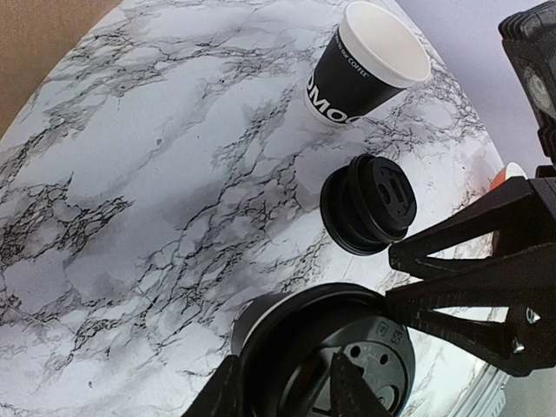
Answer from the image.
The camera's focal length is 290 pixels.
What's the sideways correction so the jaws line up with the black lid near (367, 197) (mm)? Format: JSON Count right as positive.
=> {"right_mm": 69}
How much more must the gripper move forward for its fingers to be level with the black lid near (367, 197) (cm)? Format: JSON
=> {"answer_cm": 16.0}
